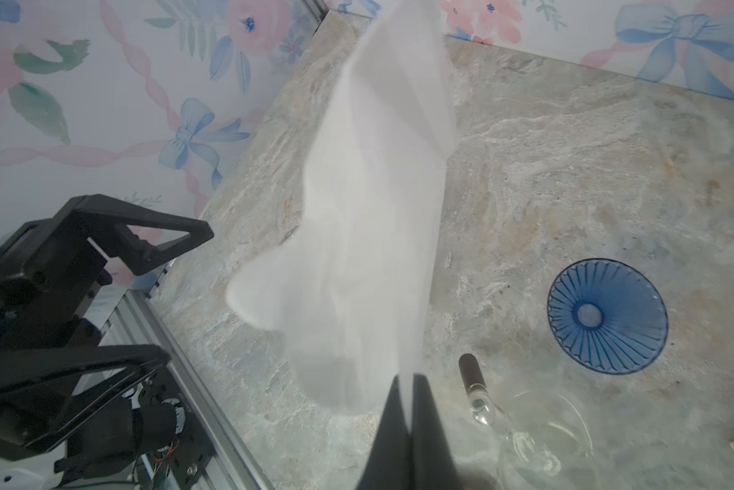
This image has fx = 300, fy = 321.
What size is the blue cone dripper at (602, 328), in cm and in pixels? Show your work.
Actual size ≈ 9.5 cm
Edges: (586, 367), (629, 266)
Size in the image = √((629 - 586)² + (367 - 266)²) = 110 px
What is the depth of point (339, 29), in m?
0.652
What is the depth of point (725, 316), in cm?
30.7
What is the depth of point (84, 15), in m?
0.455
